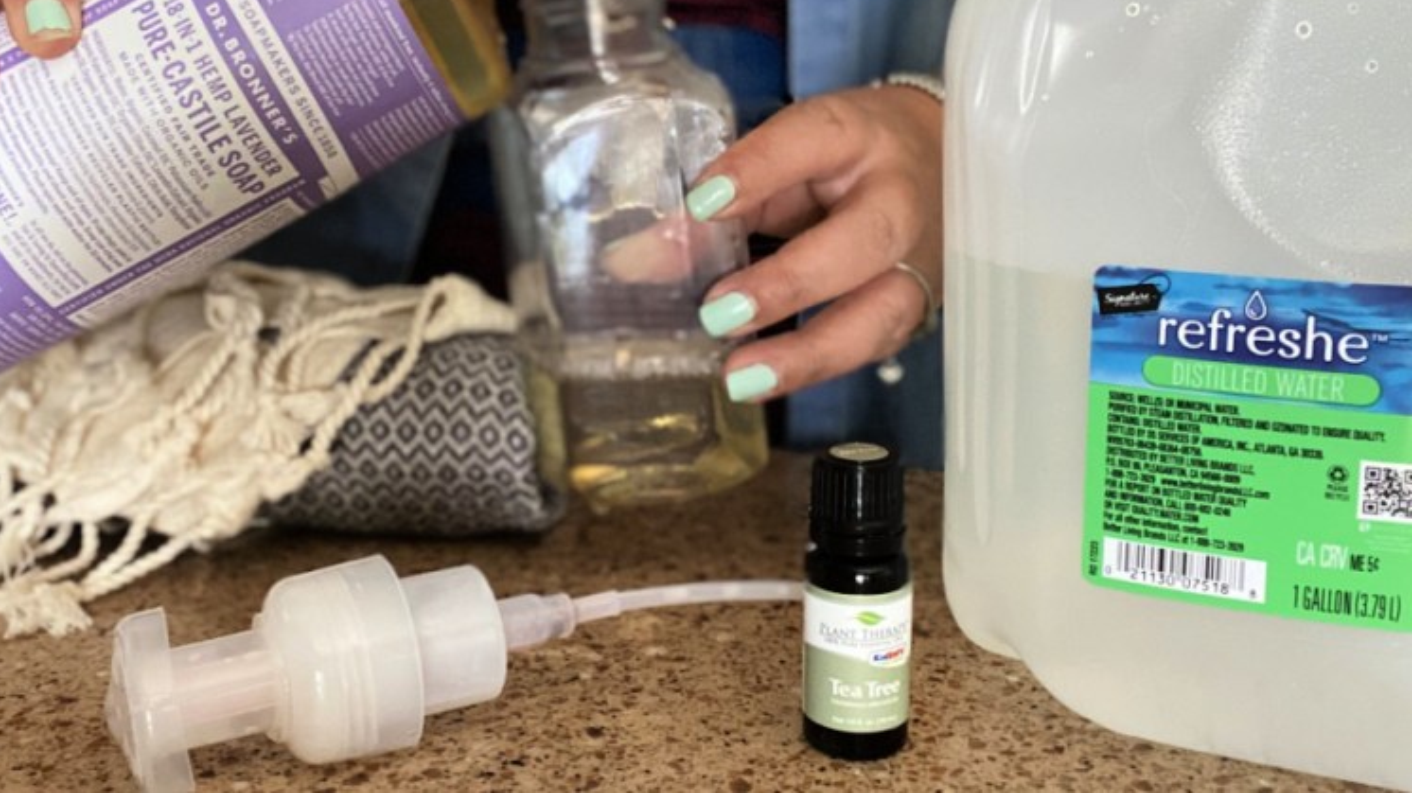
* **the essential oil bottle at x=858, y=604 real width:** 23 mm
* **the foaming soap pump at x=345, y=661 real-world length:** 161 mm
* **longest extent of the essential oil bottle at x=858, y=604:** 71 mm
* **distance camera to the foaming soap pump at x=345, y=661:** 475 mm
